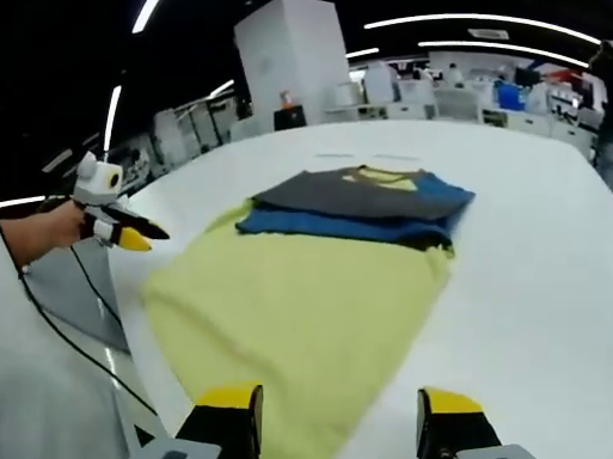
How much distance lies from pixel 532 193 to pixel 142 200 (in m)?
1.354

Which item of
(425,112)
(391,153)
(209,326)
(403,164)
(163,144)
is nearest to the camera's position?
(209,326)

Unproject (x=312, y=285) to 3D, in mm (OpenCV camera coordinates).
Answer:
(5, 50, 223)

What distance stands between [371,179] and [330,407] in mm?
351

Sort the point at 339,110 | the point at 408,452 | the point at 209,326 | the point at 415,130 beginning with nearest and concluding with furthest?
1. the point at 408,452
2. the point at 209,326
3. the point at 415,130
4. the point at 339,110

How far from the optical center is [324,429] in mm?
109

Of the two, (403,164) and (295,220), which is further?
(403,164)

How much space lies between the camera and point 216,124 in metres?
5.084

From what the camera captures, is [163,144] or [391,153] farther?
[163,144]

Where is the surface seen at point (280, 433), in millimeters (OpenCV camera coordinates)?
(-19, 117, 112)

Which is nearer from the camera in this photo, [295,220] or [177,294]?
[177,294]

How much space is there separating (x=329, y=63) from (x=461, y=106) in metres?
1.829

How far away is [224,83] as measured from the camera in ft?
15.481

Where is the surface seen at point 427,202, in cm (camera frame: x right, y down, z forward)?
(14.4, -3.6, 28.1)

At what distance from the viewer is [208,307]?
0.759ft

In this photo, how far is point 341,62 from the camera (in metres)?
2.879

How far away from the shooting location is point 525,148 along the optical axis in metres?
0.471

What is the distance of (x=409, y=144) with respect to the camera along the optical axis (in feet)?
1.960

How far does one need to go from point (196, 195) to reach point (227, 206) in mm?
245

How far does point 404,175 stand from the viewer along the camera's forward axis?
39.1 cm

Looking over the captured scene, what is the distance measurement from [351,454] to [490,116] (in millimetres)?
2423

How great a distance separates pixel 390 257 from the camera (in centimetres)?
22.8

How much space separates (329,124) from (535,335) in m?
1.317
